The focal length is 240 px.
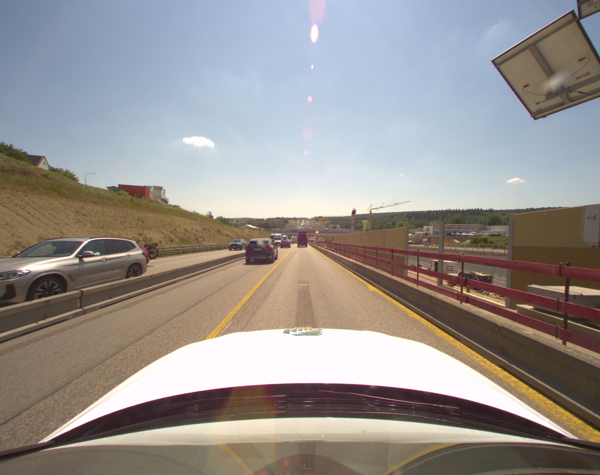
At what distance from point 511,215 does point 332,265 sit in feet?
27.3

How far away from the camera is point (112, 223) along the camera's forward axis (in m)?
26.3

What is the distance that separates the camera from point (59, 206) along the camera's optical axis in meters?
22.4

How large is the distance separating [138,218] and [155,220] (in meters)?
3.81

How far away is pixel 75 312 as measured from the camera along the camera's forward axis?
4.82 metres

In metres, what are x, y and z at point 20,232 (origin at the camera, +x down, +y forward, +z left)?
(-0.33, 16.01, 18.79)

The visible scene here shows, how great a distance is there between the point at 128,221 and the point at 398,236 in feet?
103

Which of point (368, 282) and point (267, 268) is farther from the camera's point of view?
point (267, 268)

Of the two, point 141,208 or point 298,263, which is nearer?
point 298,263

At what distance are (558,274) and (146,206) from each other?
157 feet

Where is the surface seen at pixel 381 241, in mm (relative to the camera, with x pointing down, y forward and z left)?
(417, 25806, -8785)

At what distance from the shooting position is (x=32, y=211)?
1911cm

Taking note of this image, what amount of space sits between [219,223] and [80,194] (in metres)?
44.4

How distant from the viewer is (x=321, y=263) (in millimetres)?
15456

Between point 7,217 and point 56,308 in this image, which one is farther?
point 7,217

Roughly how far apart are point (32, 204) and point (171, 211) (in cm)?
2875

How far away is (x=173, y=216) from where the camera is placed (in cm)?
4728

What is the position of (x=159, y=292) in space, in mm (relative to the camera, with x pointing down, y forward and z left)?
(1625, 7180, 4238)

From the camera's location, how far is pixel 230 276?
10117 millimetres

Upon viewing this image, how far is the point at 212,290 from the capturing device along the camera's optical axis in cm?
727

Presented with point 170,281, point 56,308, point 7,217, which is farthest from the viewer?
point 7,217

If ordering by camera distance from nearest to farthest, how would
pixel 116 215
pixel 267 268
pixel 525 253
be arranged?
pixel 525 253
pixel 267 268
pixel 116 215

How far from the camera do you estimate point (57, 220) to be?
20.1 m
